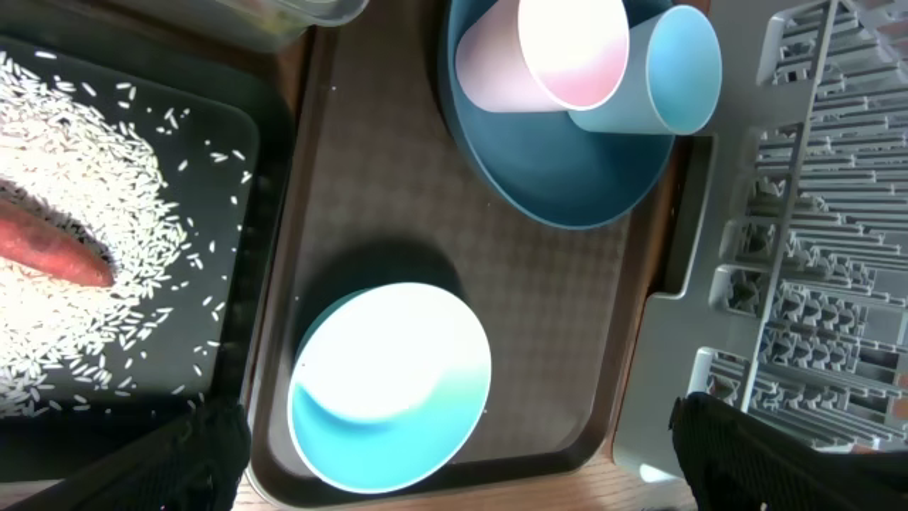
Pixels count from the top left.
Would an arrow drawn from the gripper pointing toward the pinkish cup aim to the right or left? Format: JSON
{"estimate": "right"}

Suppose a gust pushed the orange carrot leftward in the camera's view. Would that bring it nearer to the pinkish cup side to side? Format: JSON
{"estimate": "no"}

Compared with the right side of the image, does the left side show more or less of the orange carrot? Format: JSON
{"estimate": "more"}

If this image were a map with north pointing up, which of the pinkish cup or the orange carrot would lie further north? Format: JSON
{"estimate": "the pinkish cup"}

